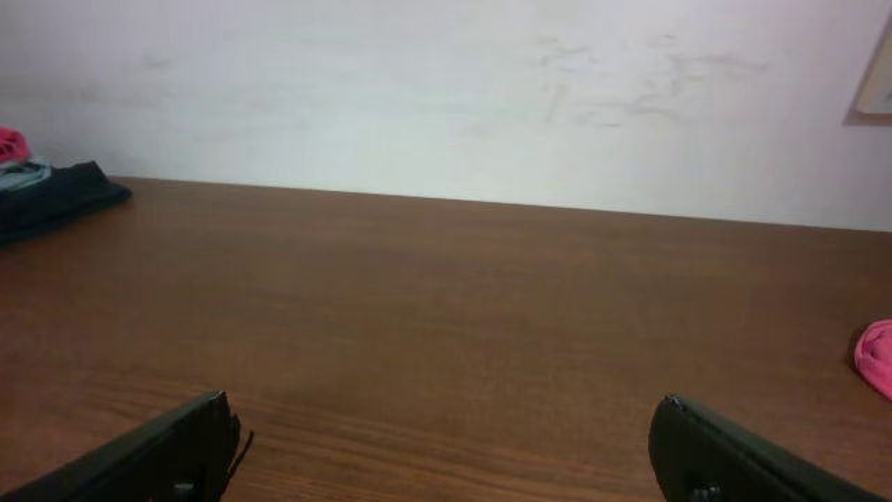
- the wrinkled cloth seen at [874, 342] lateral offset from the jaws: right: 34cm
- the wrinkled cloth seen at [874, 342] forward separation from the fingertips along the tool axis: 23cm
